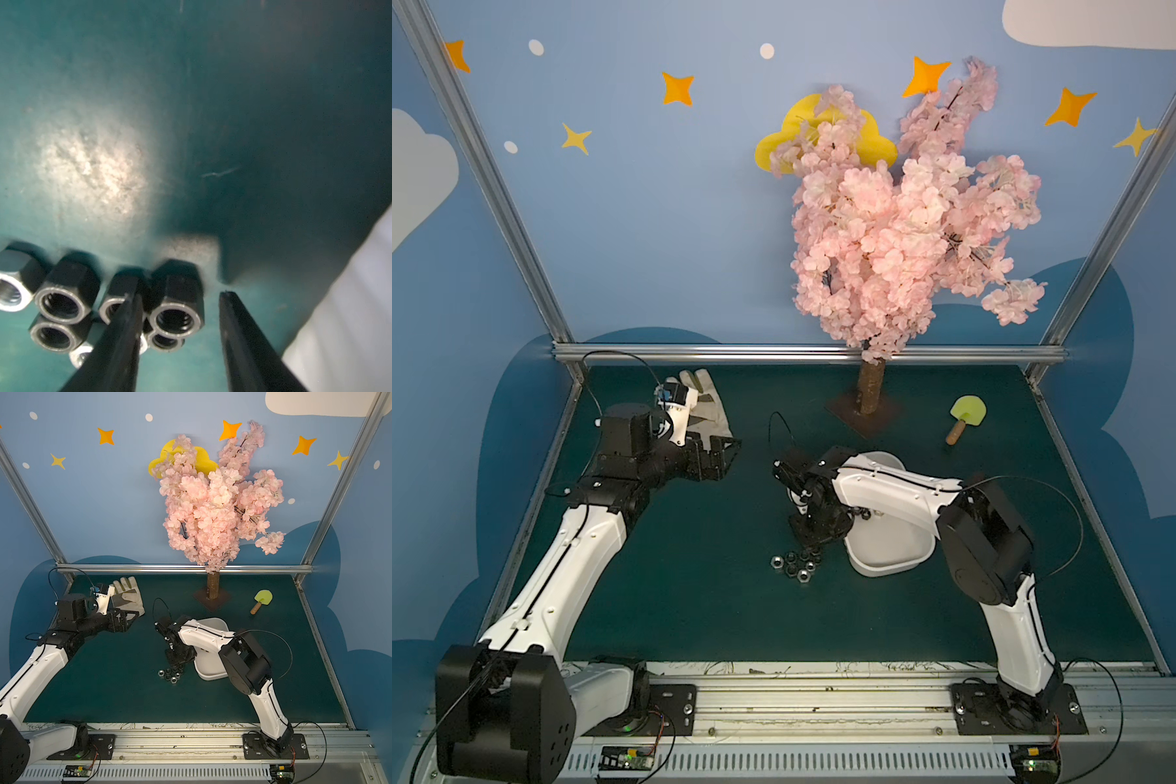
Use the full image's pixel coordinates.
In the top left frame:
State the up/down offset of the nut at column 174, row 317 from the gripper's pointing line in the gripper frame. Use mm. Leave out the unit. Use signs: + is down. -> 4
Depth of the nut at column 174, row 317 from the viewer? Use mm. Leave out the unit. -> 99
